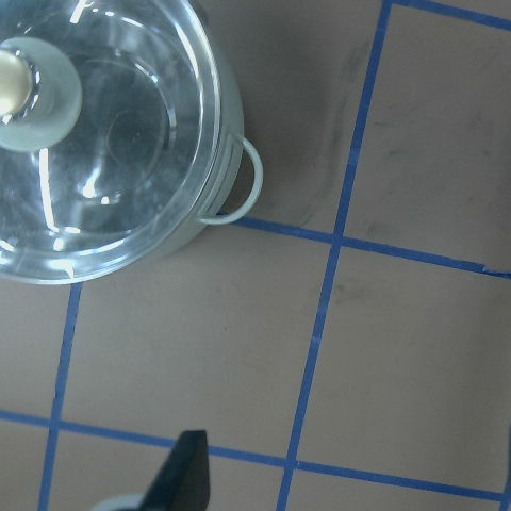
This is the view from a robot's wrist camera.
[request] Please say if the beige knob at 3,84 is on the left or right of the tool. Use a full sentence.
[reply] Compared with the jaws, the beige knob at 3,84 is off to the left.
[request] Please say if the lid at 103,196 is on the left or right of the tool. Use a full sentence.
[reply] Compared with the jaws, the lid at 103,196 is off to the left.
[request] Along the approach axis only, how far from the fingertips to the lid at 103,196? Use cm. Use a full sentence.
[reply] The lid at 103,196 lies ahead of the gripper tips, along the gripper axis, by 22 cm.
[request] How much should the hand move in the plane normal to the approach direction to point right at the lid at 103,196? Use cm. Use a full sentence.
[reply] Aligning the claw with the lid at 103,196 in the tool frame takes 18 cm left and 8 cm up.
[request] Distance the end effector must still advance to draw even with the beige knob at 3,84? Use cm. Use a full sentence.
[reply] The forward offset of the beige knob at 3,84 from the gripper's fingertips along the gripper's axis is 13 cm.
